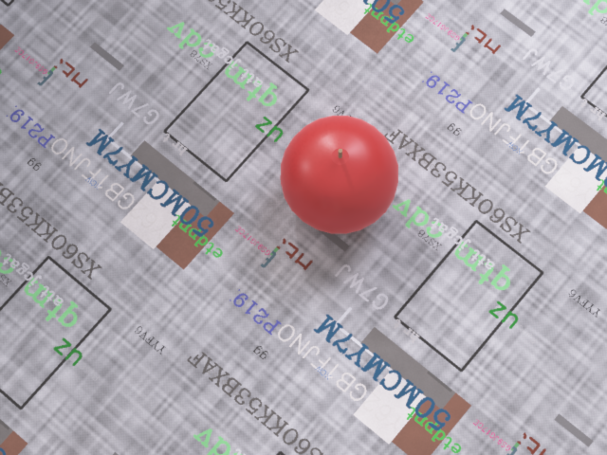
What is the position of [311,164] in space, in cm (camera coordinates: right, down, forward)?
(0.5, -3.7, 90.8)

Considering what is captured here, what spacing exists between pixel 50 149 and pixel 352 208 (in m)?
0.20

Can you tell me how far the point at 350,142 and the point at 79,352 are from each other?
0.688ft

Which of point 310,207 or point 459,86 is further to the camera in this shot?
point 459,86

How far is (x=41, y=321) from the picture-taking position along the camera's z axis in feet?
3.10

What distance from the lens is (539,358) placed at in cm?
93.7

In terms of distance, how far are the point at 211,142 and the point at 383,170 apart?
0.13 metres

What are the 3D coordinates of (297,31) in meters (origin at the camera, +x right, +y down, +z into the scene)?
(-0.004, -0.127, 1.001)

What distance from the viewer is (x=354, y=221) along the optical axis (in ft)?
3.01

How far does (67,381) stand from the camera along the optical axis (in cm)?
93.5

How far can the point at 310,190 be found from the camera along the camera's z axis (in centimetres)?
90.9

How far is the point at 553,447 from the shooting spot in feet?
3.02

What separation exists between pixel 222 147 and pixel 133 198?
0.214ft

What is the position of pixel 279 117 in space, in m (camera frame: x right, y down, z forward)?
(-0.015, -0.071, 0.984)

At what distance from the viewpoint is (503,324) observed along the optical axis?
943 millimetres

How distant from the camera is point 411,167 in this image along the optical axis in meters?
0.97

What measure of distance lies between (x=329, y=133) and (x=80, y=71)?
0.606 feet

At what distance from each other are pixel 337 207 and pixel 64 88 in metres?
0.21

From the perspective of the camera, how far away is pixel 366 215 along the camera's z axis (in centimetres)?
91.7
